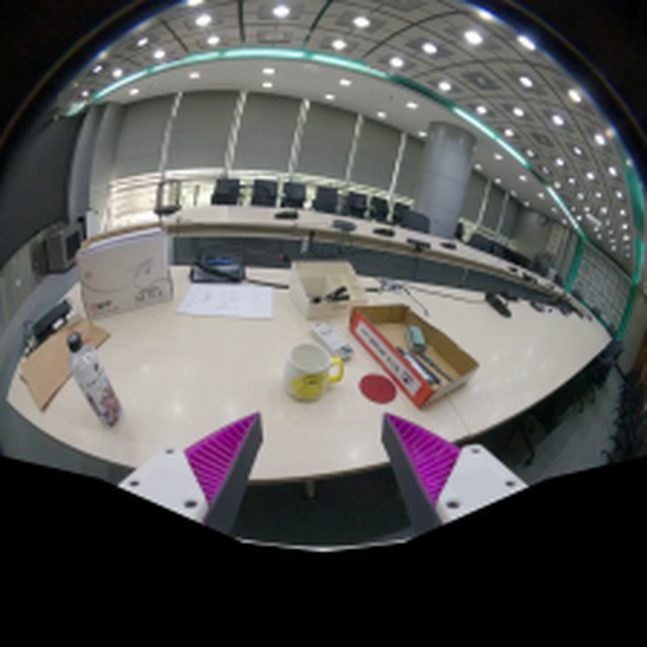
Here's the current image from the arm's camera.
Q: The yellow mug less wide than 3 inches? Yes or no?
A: No
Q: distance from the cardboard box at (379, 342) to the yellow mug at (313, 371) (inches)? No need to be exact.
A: 9 inches
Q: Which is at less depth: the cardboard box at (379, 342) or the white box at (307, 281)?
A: The cardboard box
